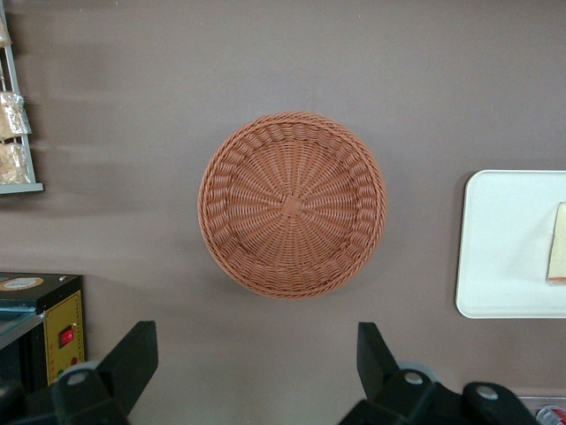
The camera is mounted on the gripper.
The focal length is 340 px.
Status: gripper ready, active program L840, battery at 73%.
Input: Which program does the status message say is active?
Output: Program L840
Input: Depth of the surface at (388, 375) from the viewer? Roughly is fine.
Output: 0.11 meters
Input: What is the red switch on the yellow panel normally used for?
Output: It is normally used to turn a machine on or off.
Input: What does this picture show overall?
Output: A round woven basket sits on a plain grey surface between dark gripper fingers, a white tray, a black and yellow machine and a rack of wrapped packages.
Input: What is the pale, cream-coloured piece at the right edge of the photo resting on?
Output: The white tray
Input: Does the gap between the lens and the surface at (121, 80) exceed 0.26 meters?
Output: Yep
